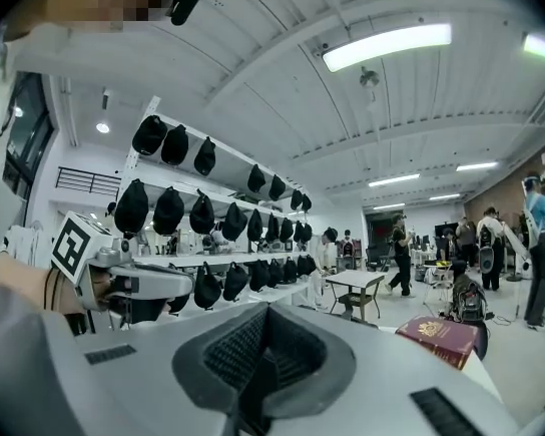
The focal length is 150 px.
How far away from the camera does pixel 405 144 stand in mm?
2211

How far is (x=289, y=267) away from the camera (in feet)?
4.742

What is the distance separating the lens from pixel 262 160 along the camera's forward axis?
9.985ft

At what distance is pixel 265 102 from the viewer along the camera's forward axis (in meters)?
1.728

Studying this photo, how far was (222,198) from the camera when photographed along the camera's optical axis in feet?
3.336

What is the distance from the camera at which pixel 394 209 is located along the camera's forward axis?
4.493 m

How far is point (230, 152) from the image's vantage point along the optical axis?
1139mm

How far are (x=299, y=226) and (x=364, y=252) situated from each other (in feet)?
12.875

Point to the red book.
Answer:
(442,339)

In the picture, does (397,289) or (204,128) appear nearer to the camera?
(204,128)

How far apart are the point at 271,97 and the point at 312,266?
84.80 inches

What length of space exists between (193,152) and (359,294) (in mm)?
2629

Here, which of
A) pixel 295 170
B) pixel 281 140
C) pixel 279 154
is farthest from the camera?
pixel 295 170

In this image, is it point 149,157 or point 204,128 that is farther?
point 204,128

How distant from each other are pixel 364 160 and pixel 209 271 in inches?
140.09

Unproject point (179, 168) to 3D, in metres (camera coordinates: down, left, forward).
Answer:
(-0.481, 0.886, 1.300)

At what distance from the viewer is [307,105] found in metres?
1.766

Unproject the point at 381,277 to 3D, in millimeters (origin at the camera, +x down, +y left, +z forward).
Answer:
(731, -1379, 1587)
